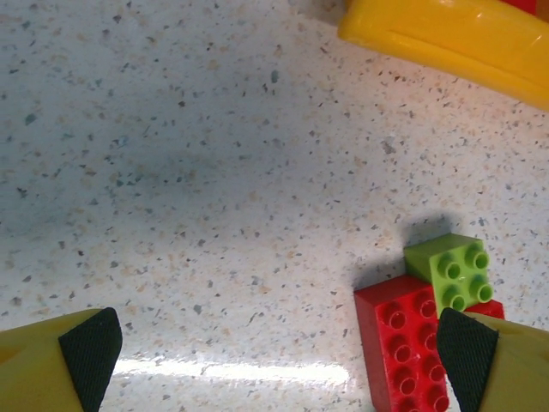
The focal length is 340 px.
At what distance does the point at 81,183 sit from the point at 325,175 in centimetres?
10.1

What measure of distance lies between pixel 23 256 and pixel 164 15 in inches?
4.19

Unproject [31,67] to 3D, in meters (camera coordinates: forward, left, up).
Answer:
(0.119, 0.088, 0.050)

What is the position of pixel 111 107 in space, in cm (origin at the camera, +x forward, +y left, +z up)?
(12.7, 6.2, 3.8)

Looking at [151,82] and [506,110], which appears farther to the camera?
[506,110]

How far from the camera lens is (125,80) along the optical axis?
12.8 centimetres

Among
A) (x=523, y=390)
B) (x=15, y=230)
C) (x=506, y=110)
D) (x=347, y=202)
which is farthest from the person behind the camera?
(x=506, y=110)

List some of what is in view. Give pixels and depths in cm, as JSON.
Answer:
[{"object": "small lime brick", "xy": [456, 270], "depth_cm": 15.3}, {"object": "red brick", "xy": [403, 352], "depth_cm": 14.9}]

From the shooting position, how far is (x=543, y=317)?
201 mm

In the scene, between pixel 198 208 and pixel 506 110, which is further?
pixel 506 110

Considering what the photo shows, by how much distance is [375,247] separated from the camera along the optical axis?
0.165 meters

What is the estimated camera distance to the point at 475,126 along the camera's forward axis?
6.93 inches

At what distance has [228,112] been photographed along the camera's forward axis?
14.0 centimetres

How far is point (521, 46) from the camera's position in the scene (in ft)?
0.428

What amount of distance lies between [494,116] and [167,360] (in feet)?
0.668

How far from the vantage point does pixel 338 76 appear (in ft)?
0.499

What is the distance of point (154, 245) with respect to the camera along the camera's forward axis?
5.34 inches

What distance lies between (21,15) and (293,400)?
0.193m
